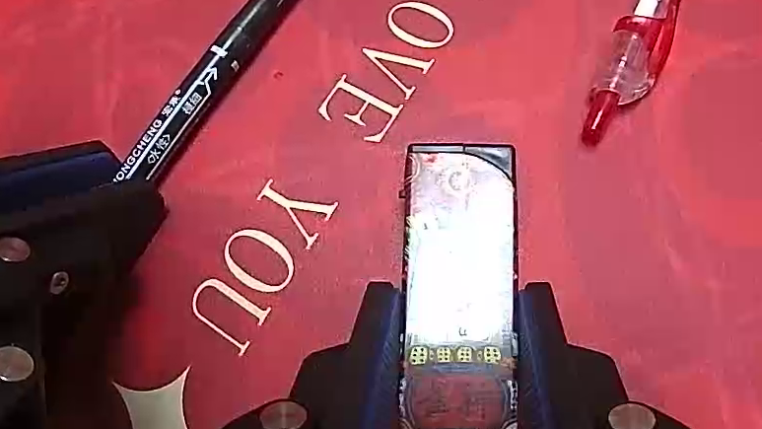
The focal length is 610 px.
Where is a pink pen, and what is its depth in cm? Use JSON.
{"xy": [642, 40], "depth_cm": 14.6}
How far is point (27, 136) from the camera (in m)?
0.143
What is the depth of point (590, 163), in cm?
14.2
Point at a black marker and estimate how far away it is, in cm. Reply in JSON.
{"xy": [258, 18], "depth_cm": 14.8}
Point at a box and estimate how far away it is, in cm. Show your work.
Pixel: (461, 219)
Edge pixels: (405, 303), (513, 303)
Apparent span = 513 - 405 = 108 px
Physical span: about 2.1 cm
Depth = focal length * physical span / apparent span = 610 * 2.1 / 108 = 11.9 cm
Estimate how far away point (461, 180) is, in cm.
12.9
